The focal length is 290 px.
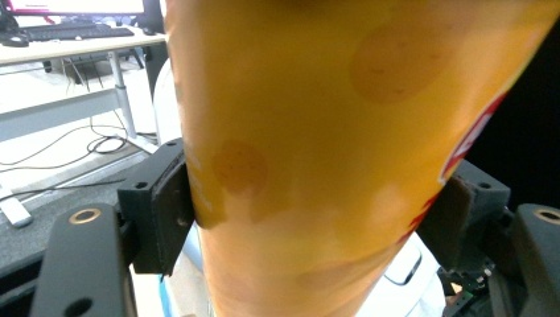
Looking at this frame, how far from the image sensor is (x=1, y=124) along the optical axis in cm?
137.1

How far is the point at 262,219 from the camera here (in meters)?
0.07

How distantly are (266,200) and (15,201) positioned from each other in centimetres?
180.0

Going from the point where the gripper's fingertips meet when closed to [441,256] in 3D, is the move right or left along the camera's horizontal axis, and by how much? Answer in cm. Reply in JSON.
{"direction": "right", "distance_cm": 4.4}

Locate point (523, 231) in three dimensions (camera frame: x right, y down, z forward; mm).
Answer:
(55, 17, 65)

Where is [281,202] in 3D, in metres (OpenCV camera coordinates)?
(0.000, 0.009, 0.062)

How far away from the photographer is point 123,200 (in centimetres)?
7.3

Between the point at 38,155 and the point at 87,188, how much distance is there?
20.36 inches

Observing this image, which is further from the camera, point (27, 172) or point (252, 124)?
point (27, 172)

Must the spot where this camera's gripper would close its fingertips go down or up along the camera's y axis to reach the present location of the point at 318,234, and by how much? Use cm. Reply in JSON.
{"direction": "down", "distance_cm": 2.2}

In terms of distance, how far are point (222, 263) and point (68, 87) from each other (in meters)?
3.02

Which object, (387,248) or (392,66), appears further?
(387,248)

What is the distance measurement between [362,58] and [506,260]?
6.6 centimetres

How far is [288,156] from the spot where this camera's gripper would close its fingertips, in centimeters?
5.4

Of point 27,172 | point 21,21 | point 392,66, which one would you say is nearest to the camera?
point 392,66

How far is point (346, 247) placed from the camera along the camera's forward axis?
0.07 meters

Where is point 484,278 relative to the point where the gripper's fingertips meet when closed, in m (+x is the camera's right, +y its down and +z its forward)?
(0.244, 0.150, 0.239)

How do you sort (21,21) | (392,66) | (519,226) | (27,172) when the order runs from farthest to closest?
1. (27,172)
2. (21,21)
3. (519,226)
4. (392,66)

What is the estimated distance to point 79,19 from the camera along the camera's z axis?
143.1 cm

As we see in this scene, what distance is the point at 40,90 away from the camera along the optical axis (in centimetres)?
234.7

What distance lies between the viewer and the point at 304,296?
8.5cm

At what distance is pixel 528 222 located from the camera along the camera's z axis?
6.5 cm

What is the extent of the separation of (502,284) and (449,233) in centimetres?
1.6

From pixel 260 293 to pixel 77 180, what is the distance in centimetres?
184.0

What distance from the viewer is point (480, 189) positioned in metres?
0.07

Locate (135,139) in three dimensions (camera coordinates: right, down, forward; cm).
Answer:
(-98.2, -13.2, 193.8)

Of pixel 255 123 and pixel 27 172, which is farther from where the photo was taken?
pixel 27 172
